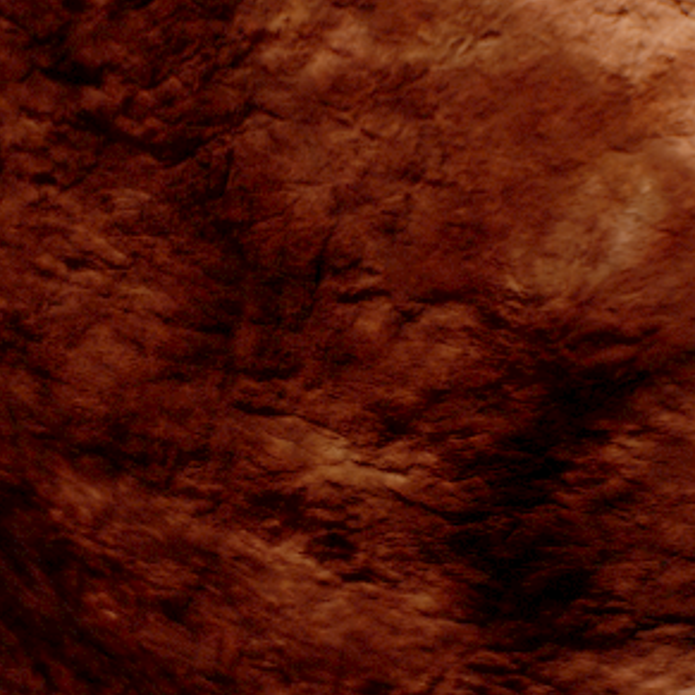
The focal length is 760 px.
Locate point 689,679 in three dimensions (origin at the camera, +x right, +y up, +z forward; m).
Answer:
(0.73, -0.73, 1.67)

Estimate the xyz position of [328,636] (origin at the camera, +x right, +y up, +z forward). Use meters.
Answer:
(-0.05, -0.71, 1.79)

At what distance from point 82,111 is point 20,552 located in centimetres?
143

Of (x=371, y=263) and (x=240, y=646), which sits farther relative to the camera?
(x=240, y=646)

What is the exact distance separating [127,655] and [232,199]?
1694 mm

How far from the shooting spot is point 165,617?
1983mm

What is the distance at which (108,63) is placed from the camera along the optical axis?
3.96 ft

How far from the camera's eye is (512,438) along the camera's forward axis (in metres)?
1.40

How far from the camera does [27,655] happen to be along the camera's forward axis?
2.80 m

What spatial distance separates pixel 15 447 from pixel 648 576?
142 cm

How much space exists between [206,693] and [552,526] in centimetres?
126

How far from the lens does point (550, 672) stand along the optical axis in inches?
68.1

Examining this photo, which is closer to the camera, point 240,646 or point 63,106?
point 63,106

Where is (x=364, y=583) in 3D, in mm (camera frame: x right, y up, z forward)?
(34, -537, 1676)

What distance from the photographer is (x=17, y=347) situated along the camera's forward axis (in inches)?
60.8

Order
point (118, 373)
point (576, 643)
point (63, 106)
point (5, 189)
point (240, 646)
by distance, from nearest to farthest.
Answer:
1. point (63, 106)
2. point (5, 189)
3. point (118, 373)
4. point (576, 643)
5. point (240, 646)

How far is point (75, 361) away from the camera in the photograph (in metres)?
1.52

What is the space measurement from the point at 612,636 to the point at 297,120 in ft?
4.02

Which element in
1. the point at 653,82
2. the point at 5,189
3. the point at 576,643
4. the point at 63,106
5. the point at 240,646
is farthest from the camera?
the point at 240,646

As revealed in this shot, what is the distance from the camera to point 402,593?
167 cm

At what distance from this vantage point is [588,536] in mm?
1498

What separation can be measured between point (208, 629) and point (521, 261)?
4.23 ft

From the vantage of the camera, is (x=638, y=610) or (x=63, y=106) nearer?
(x=63, y=106)
